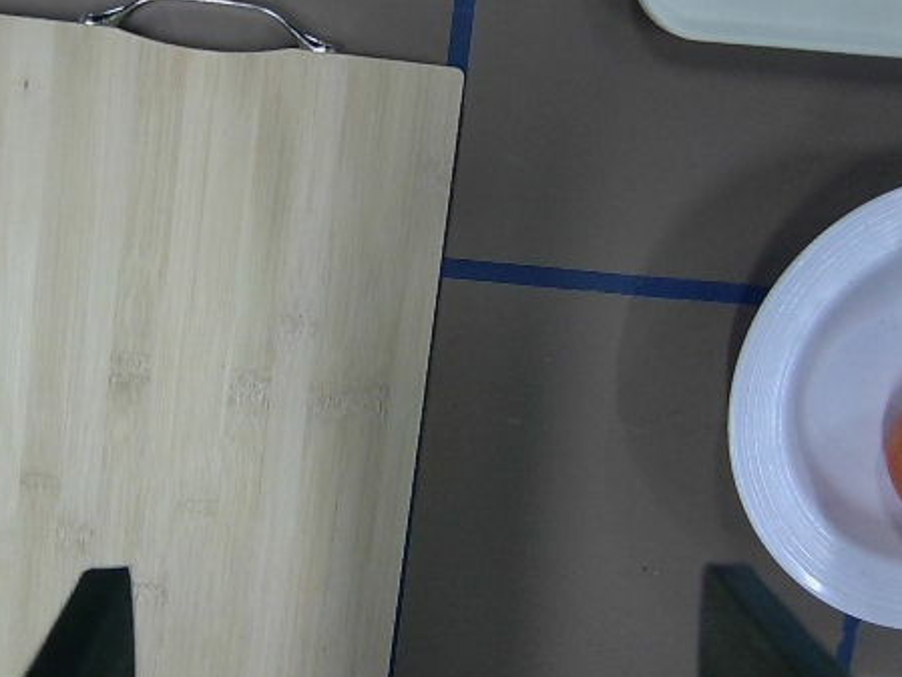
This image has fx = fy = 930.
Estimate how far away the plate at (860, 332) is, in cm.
45.6
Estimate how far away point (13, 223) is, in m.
0.435
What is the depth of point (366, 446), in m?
0.452
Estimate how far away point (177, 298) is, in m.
0.440
